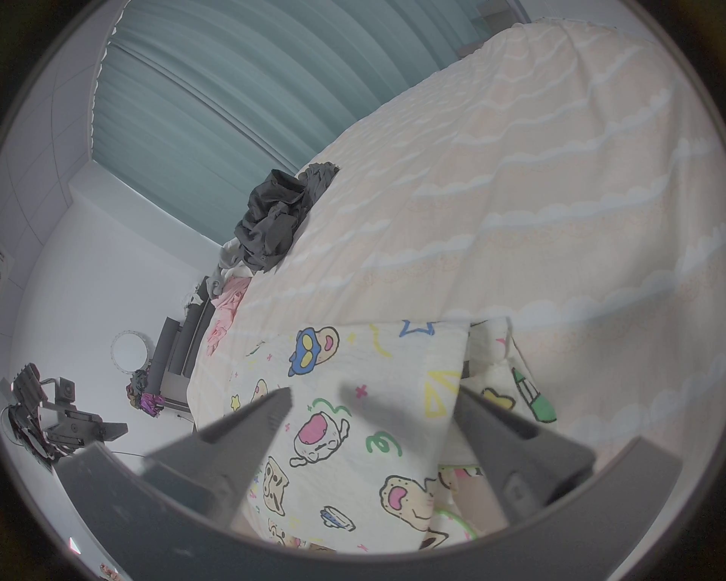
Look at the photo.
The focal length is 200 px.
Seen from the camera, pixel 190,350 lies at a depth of 171 cm.
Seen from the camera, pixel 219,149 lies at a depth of 115 cm.
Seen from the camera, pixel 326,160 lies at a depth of 74 cm.
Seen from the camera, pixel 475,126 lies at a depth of 20 cm.
